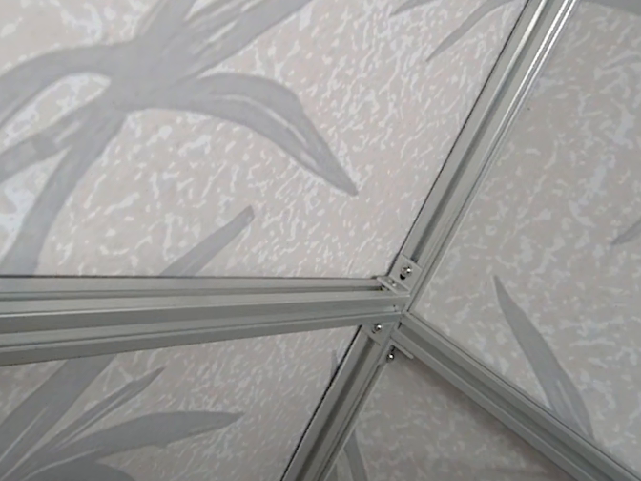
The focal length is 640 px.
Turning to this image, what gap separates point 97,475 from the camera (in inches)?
19.13

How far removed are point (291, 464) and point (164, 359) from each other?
12.94 inches

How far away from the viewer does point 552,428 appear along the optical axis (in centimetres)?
62.8

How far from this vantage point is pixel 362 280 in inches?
25.68

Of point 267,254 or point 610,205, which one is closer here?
point 267,254

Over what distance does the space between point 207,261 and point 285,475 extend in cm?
38.6

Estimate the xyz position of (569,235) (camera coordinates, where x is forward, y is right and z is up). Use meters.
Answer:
(0.648, 0.227, 0.007)

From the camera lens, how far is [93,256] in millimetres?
371

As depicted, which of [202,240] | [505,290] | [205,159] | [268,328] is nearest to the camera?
[205,159]

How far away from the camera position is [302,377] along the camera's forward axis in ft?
2.23

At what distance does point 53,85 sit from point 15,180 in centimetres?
5.0

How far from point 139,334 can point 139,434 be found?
158 mm

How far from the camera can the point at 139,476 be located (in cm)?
53.2

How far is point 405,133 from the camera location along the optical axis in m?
0.59

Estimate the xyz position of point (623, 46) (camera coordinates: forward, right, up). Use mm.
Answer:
(629, 272, 169)

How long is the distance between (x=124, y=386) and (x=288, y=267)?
6.66 inches

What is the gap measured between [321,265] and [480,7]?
0.839 ft

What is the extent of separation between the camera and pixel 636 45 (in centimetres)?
62.4

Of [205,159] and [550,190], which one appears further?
[550,190]

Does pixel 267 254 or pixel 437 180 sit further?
pixel 437 180

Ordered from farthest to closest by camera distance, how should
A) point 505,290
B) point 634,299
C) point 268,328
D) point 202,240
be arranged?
point 505,290 > point 634,299 > point 268,328 > point 202,240

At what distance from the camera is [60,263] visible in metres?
0.35

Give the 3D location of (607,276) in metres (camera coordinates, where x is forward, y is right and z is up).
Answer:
(0.633, 0.253, -0.028)
